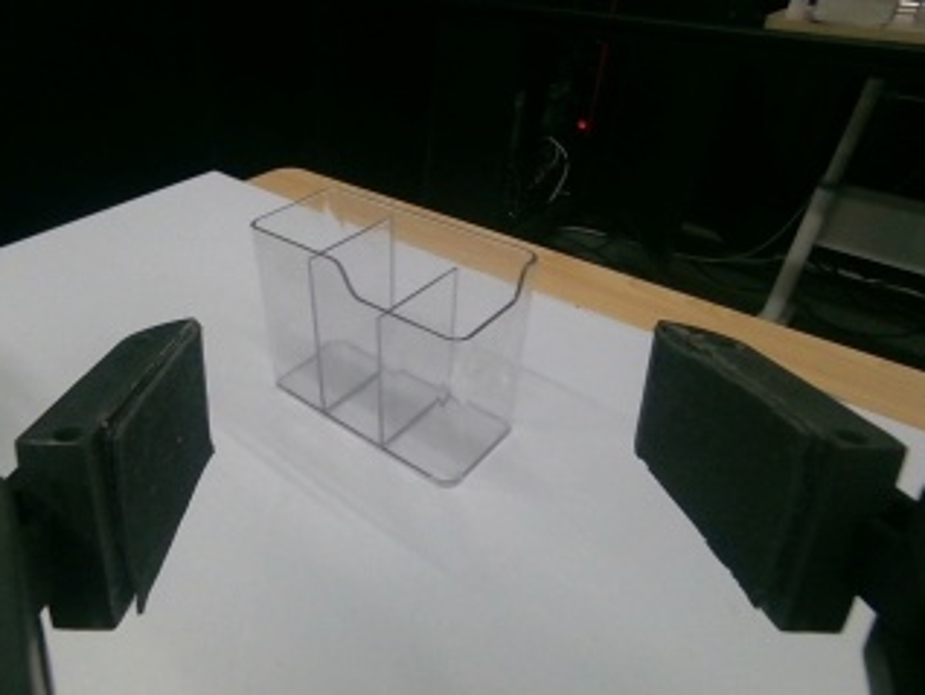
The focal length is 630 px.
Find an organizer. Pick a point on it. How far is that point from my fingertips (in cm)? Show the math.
Where the fingertips would meet: at (423, 394), depth ≈ 11.2 cm
Organizer: at (411, 324), depth ≈ 26.1 cm
Forward = object depth − fingertip depth = 26.1 − 11.2 = 14.9 cm
Right of the fingertips ≈ 0.7 cm
Down from the fingertips ≈ -1.8 cm
Distance = √(forward² + right² + down²) = √(14.9² + 0.7² + (-1.8)²) = 15.0 cm
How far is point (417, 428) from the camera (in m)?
0.295
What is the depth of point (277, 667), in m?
0.233
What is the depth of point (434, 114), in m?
1.489
